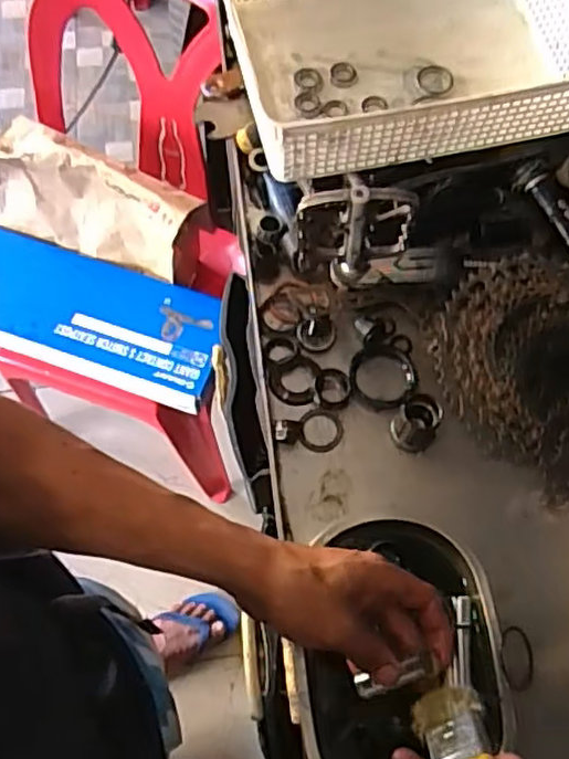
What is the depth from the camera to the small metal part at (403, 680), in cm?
48.5
